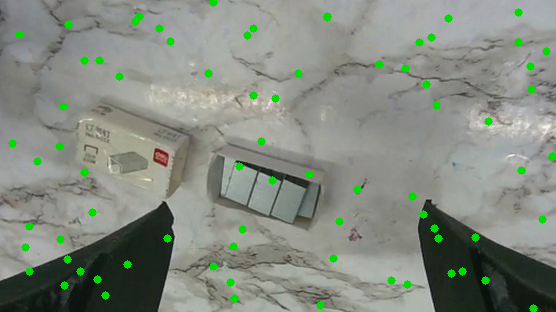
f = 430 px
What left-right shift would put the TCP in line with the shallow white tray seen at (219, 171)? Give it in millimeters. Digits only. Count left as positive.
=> 40
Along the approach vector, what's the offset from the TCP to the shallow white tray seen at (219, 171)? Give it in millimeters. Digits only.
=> 56
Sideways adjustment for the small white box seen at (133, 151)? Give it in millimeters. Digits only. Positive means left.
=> 84
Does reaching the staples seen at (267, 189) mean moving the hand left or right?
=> left
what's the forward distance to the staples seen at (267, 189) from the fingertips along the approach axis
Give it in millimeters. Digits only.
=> 48
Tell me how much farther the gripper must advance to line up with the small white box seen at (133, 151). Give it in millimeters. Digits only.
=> 65
